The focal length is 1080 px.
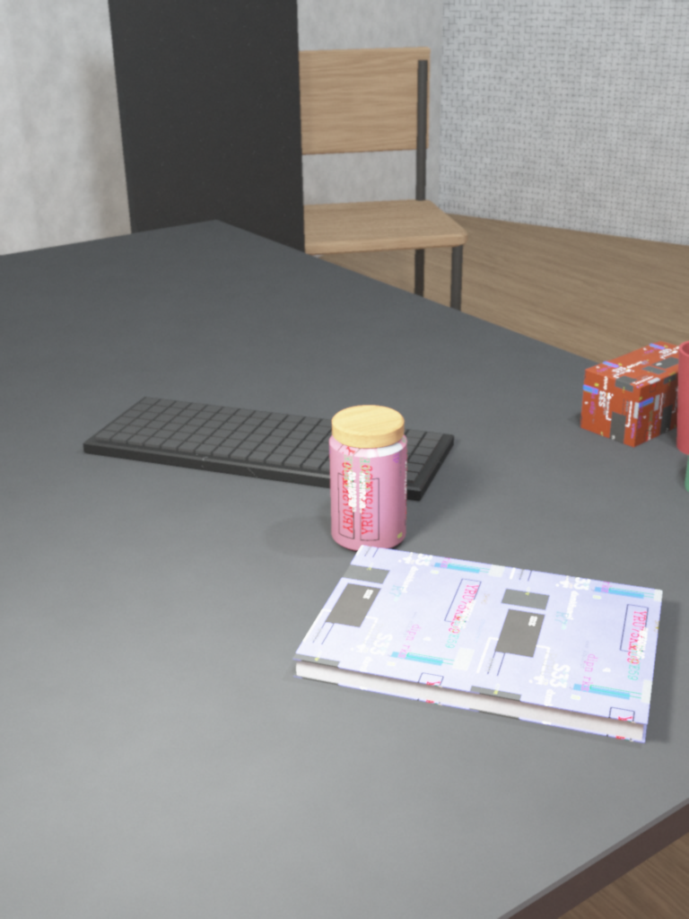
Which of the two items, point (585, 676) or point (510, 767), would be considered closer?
point (510, 767)

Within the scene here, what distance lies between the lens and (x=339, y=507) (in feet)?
2.985

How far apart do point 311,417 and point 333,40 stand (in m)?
3.167

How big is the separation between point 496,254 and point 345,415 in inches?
134.44

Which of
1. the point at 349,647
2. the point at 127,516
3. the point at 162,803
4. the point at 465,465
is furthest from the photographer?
the point at 465,465

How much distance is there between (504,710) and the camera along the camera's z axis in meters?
0.725

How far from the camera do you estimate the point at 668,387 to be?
1.112 meters

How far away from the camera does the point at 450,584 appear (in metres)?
0.846

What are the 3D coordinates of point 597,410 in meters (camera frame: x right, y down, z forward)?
(0.264, -0.051, 1.127)

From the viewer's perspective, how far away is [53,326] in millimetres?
1490

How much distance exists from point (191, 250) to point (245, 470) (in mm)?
888

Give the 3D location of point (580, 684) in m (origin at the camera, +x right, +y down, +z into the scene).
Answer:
(0.160, 0.152, 0.731)

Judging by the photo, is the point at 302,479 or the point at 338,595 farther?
the point at 302,479

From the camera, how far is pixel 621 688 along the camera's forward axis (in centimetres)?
72.6

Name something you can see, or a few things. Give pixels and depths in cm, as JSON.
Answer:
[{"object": "jar", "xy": [368, 477], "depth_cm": 88.5}, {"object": "book", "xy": [490, 641], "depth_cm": 77.7}]

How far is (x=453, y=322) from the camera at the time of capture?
147.8 centimetres

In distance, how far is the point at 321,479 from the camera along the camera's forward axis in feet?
3.380

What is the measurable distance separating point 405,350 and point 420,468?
1.239 feet
